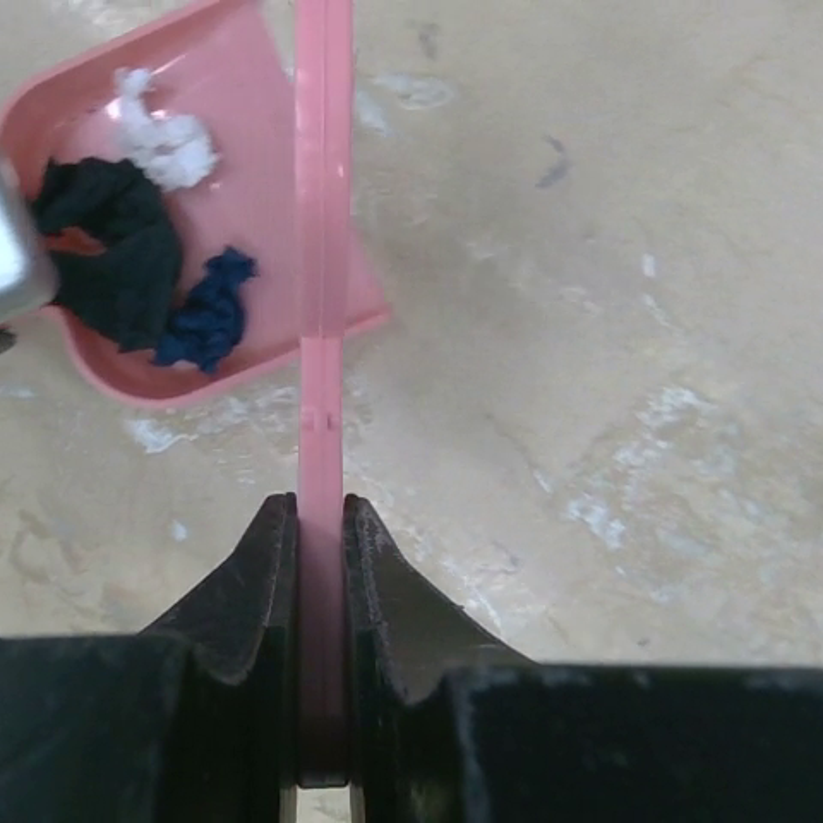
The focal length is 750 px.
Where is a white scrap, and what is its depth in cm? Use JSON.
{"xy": [167, 144], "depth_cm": 30.7}
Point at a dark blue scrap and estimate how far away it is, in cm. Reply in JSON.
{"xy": [201, 333], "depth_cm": 30.8}
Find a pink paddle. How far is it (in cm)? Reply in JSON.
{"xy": [318, 318], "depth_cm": 14.0}
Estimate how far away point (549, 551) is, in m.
0.330
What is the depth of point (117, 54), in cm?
29.4
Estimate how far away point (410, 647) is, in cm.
7.8
